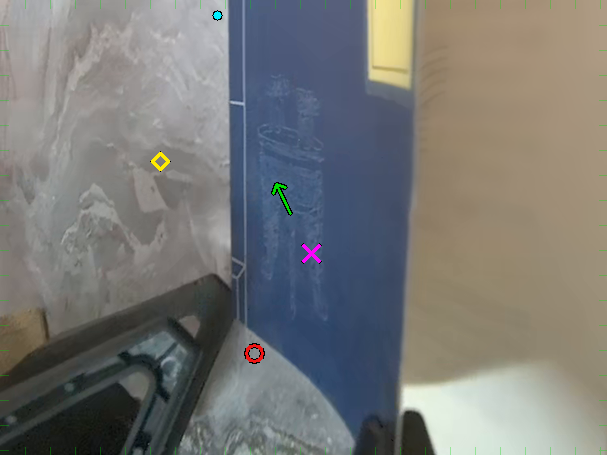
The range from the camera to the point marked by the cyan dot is 7.9 in.
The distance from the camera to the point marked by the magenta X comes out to 6.3 in.
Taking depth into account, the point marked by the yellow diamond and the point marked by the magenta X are 4.9 in apart.
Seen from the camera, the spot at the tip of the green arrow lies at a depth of 6.8 in.
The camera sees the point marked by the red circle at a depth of 8.4 in.
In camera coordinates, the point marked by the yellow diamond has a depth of 10.2 in.
